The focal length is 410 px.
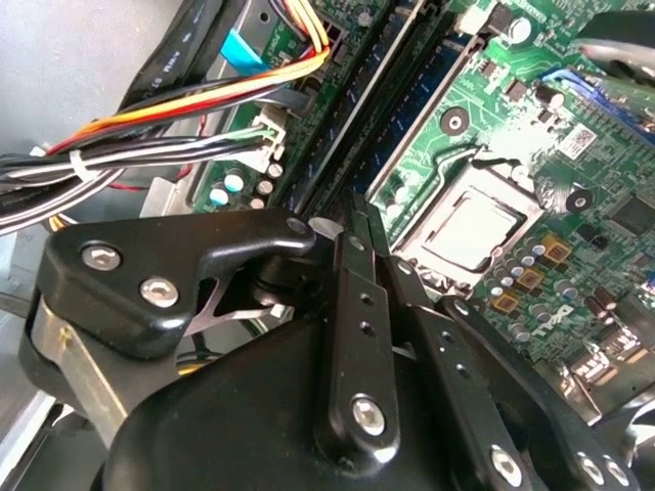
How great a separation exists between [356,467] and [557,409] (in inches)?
2.32

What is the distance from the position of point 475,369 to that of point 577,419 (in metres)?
0.030

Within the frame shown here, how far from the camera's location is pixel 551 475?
0.083m

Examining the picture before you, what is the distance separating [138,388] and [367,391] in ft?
0.127

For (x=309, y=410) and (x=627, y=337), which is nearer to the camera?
(x=309, y=410)

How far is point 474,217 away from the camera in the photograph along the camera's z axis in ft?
0.608

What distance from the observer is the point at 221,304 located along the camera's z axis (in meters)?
0.111

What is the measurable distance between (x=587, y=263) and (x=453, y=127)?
108 millimetres

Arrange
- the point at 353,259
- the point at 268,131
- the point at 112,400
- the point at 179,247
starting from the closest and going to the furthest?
the point at 112,400 → the point at 179,247 → the point at 353,259 → the point at 268,131

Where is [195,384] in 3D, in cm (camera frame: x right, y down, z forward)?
(-2.1, 2.3, 6.5)

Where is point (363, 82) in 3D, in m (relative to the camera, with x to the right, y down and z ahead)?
(0.013, -0.056, 0.142)

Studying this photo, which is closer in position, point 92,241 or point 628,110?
point 92,241

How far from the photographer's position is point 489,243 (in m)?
0.193

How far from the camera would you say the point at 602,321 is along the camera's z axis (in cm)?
21.5

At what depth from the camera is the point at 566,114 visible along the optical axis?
0.165 m

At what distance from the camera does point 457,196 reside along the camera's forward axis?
18.0 cm

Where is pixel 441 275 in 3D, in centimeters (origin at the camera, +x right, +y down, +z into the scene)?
(5.8, 1.7, 20.5)

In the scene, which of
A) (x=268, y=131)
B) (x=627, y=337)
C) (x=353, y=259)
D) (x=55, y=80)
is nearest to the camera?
(x=353, y=259)

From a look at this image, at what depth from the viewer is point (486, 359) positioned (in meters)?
0.107

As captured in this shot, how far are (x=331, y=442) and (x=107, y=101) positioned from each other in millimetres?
173

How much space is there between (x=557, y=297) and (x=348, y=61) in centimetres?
16.7

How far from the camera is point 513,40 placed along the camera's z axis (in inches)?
5.89

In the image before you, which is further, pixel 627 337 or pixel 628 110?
pixel 627 337
